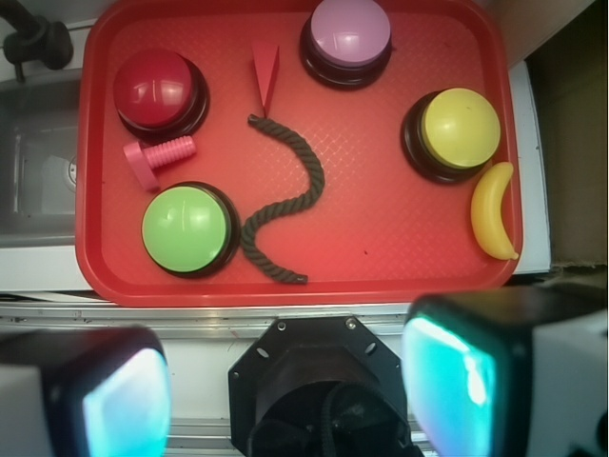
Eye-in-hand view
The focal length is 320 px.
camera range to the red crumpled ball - Not found
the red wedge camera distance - 265 millimeters
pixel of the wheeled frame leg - Wheeled frame leg not found
